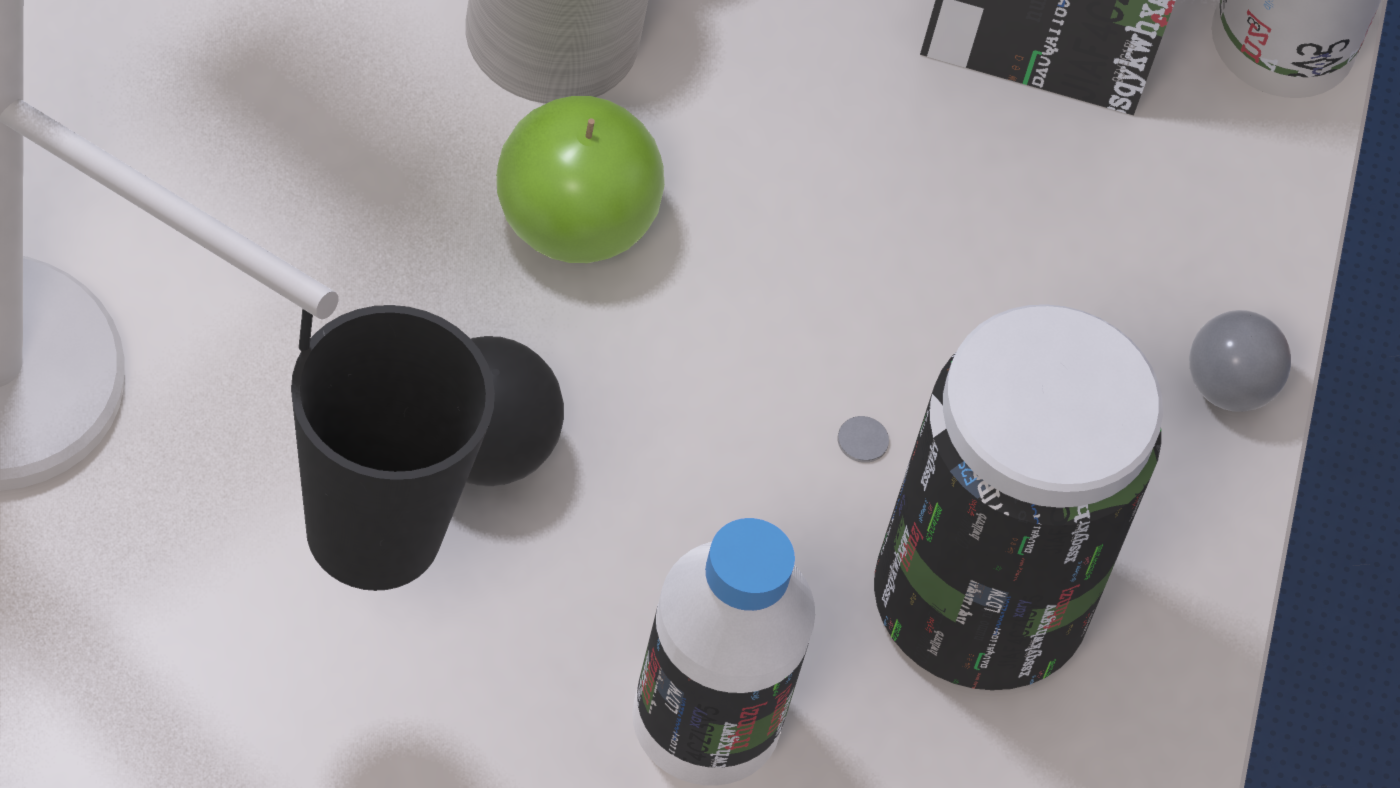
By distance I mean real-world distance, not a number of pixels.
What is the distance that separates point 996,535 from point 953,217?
243mm

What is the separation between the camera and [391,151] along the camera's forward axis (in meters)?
1.83

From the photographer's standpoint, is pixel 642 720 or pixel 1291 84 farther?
pixel 1291 84

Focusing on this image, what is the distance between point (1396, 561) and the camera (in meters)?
2.83

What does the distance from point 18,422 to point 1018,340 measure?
0.38m

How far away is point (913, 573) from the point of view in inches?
66.64

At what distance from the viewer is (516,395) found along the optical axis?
1.71 meters

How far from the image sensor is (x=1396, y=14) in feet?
10.01

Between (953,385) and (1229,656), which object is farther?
(1229,656)

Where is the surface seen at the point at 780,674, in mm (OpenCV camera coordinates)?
(29, 100, 1636)

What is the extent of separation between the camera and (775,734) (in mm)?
1690

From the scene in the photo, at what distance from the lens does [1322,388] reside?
2891mm

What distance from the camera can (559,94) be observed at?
1843 millimetres

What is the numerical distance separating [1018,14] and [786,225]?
0.416 ft

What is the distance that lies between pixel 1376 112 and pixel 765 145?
123.2cm

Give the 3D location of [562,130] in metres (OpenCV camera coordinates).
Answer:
(-0.053, -0.101, 1.771)
